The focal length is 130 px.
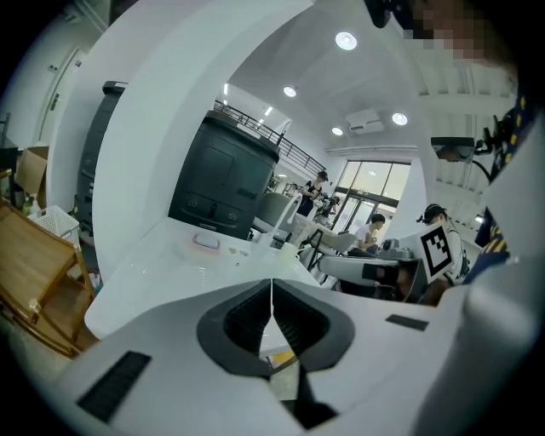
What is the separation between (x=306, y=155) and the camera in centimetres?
540.5

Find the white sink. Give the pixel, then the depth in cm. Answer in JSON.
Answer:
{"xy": [163, 268], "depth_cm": 27.3}

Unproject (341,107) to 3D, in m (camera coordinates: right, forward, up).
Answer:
(2.332, 3.199, 3.607)

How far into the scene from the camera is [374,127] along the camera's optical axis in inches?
123.80

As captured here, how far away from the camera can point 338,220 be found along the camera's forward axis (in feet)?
17.435

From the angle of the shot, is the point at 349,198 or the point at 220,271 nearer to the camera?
the point at 220,271

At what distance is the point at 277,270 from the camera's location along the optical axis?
1.841ft

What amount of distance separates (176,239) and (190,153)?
43.6 cm

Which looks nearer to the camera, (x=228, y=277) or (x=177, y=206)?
(x=228, y=277)

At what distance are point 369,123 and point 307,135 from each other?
2642mm

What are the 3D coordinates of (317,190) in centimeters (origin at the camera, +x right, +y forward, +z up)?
(82.3, 219.2, 45.3)

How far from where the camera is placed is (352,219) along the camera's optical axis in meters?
4.710

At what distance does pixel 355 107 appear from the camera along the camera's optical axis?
289.3cm

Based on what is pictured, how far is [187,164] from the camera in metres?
0.561

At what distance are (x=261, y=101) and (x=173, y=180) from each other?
18.555ft

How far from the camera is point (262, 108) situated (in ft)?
13.776

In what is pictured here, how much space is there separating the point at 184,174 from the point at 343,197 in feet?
19.944

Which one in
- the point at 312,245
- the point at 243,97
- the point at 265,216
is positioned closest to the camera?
the point at 265,216
